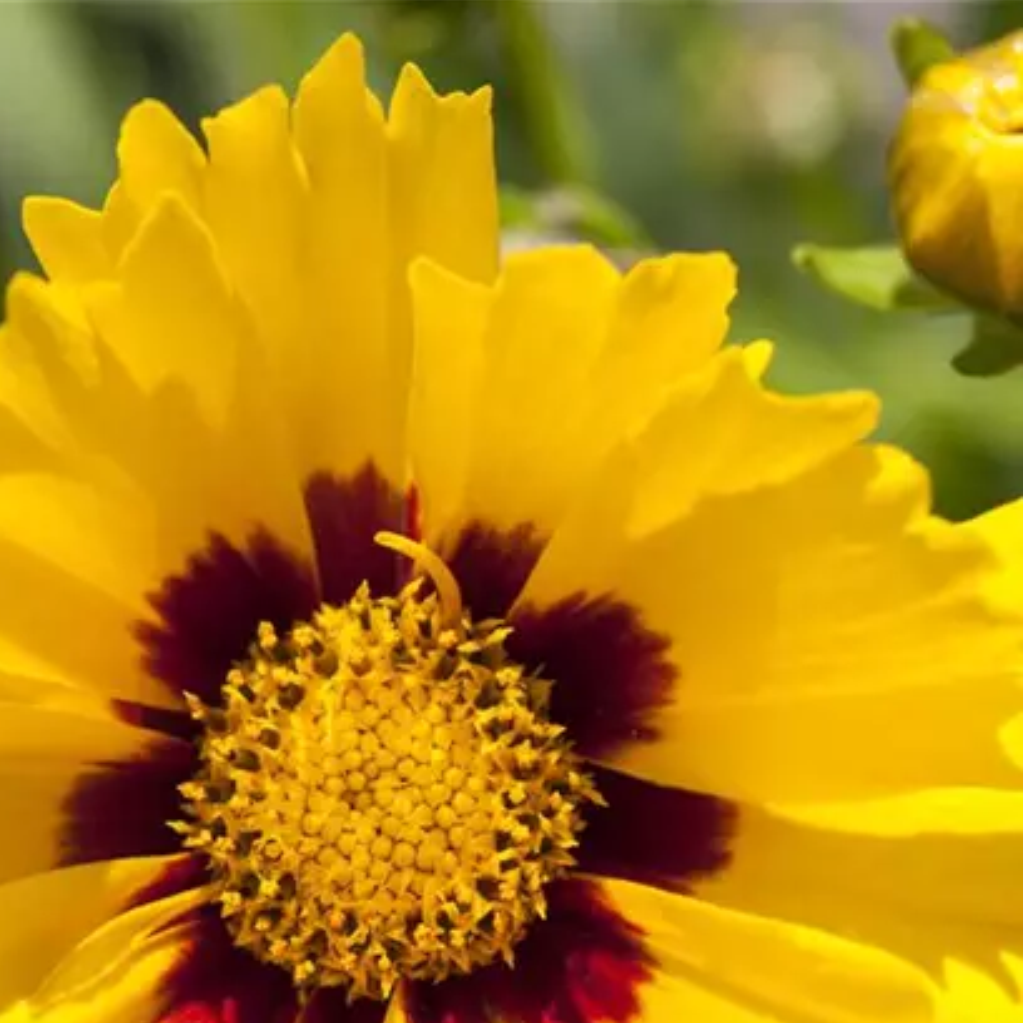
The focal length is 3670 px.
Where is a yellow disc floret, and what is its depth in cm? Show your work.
Position in the image: (384, 791)
Endpoints: (329, 981), (440, 565)
Apparent size = sqrt((440 - 329)^2 + (981 - 565)^2) = 431 px
Real size ≈ 1.4 cm
Depth = focal length * real size / apparent size = 3670 * 1.4 / 431 = 11.9 cm
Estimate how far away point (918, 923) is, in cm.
11.4
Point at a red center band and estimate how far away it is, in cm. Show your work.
Position in the image: (552, 951)
Endpoints: (136, 640), (643, 936)
Apparent size = sqrt((643 - 136)^2 + (936 - 640)^2) = 587 px
Real size ≈ 1.9 cm
Depth = focal length * real size / apparent size = 3670 * 1.9 / 587 = 11.9 cm
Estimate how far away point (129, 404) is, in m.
0.11
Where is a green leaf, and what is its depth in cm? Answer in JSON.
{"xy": [871, 277], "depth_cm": 12.8}
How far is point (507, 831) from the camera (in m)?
0.12
